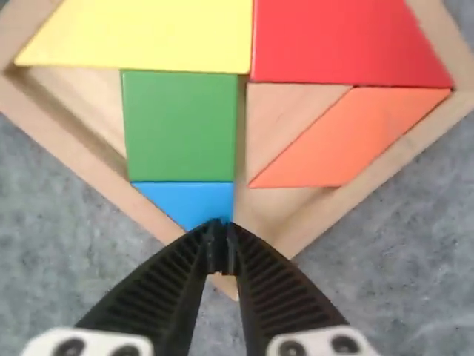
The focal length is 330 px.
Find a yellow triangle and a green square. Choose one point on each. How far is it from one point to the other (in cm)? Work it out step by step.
Yellow triangle: at (153, 35), depth ≈ 9.8 cm
Green square: at (180, 115), depth ≈ 10.8 cm
Gap in the image plane ≈ 2.2 cm
Depth gap = 10.8 - 9.8 = 1.0 cm
Total distance = √(gap in the image plane² + depth gap²) = √(2.2² + 1.0²) = 2.4 cm
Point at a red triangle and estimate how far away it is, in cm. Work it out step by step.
Position in the image: (356, 42)
Edges: (253, 39), (430, 44)
Span in the image = √((430 - 253)² + (44 - 39)²) = 177 px
Actual span ≈ 5.8 cm
Depth = focal length · actual span / span in the image = 330 · 5.8 / 177 = 10.8 cm
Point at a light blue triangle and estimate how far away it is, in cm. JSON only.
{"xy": [191, 203], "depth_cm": 12.0}
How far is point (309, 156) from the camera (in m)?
0.120
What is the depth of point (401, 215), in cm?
13.3
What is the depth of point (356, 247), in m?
0.136
